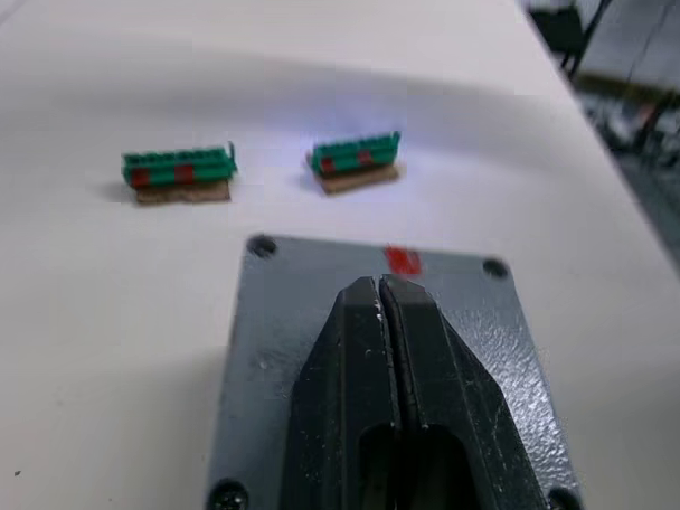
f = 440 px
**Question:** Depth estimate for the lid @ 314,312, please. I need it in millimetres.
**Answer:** About 98mm from the camera.

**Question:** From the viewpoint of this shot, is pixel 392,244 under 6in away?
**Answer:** no

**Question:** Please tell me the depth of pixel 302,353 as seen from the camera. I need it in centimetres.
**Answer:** I'd say 8.8cm.

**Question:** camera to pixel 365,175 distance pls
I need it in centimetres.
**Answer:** 20.7cm.

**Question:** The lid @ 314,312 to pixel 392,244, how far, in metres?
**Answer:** 0.096m or so.

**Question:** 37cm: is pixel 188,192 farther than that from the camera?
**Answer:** no

